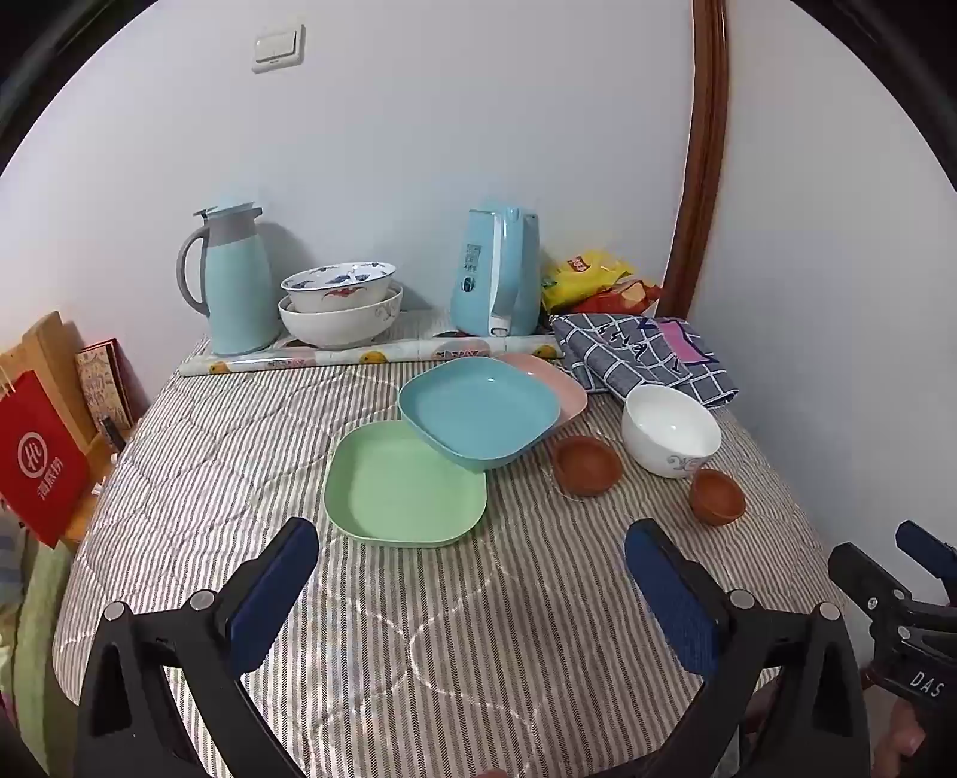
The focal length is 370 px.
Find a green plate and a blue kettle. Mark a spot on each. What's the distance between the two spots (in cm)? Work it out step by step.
Green plate: at (393, 490), depth ≈ 33.9 cm
Blue kettle: at (496, 295), depth ≈ 47.6 cm
Offset across the image ≈ 25.5 cm
Depth offset = 47.6 - 33.9 = 13.7 cm
Straight-line distance = √(offset across the image² + depth offset²) = √(25.5² + 13.7²) = 28.9 cm
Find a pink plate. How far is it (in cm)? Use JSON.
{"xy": [569, 392], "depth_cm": 45.2}
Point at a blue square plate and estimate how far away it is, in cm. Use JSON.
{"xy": [479, 412], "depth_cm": 38.1}
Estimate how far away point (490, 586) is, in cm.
27.2
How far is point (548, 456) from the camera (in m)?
0.390
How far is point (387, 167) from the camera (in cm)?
50.0
